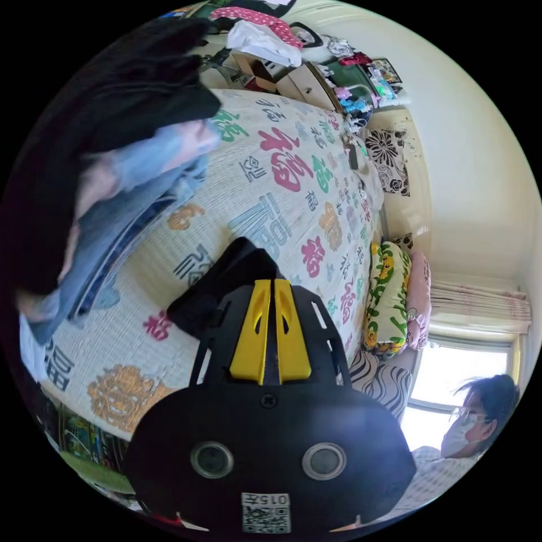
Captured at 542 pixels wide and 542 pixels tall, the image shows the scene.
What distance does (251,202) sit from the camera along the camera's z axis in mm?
345

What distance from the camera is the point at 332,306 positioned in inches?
26.17

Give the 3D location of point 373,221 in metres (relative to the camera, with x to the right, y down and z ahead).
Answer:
(0.904, -0.502, 1.220)

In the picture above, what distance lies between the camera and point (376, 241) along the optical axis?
52.00 inches

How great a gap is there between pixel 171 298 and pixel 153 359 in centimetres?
12.6

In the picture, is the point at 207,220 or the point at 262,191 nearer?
the point at 207,220

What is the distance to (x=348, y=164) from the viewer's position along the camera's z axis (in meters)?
0.840

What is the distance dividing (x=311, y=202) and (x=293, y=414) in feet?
1.941

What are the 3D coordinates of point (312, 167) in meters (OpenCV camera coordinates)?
(0.154, -0.435, 0.531)

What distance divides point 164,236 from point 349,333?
1062 millimetres

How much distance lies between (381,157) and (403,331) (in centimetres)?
150.3

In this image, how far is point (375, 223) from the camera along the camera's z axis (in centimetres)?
126.6

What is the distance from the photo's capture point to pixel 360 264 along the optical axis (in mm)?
942

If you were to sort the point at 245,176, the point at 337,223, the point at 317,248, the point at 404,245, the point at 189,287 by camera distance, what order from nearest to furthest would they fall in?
1. the point at 189,287
2. the point at 245,176
3. the point at 317,248
4. the point at 337,223
5. the point at 404,245

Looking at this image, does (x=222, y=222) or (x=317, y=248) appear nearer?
(x=222, y=222)

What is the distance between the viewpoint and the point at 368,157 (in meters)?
1.015

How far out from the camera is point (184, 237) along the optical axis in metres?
0.251

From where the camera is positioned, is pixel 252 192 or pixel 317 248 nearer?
pixel 252 192

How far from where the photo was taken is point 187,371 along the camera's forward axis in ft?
0.860

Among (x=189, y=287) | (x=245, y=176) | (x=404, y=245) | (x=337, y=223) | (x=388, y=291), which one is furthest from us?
(x=404, y=245)

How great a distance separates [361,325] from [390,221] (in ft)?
4.487

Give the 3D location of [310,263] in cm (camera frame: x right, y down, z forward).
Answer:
(12.4, -4.6, 52.7)

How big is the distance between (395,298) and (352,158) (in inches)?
43.95
